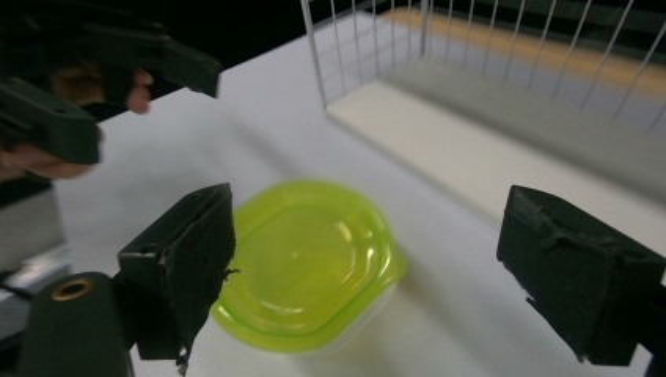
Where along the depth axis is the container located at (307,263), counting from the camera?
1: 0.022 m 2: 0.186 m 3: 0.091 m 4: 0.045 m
2
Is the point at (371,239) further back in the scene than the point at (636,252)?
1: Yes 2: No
1
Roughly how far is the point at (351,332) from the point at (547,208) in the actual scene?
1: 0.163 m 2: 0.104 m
1
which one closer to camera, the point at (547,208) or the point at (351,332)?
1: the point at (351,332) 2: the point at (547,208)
2
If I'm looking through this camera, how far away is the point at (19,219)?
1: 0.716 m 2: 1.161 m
2
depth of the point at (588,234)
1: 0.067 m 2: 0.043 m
1
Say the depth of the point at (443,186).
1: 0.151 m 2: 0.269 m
2
